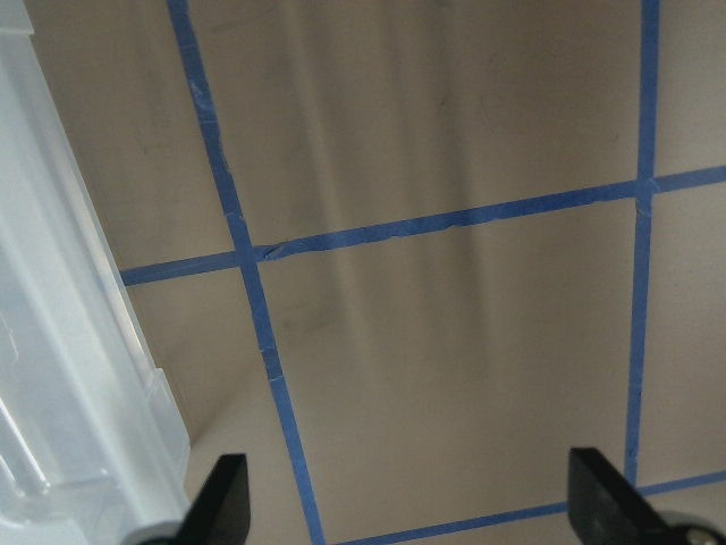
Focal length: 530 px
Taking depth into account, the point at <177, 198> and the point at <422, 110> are 14.2 centimeters apart.
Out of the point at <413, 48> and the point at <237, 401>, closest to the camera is the point at <413, 48>.
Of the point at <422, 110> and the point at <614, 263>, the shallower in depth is the point at <422, 110>.
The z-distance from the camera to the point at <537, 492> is 39.4 centimeters.
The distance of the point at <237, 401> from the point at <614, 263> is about 25.4 centimeters.
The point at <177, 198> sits 29.1 centimeters from the camera.
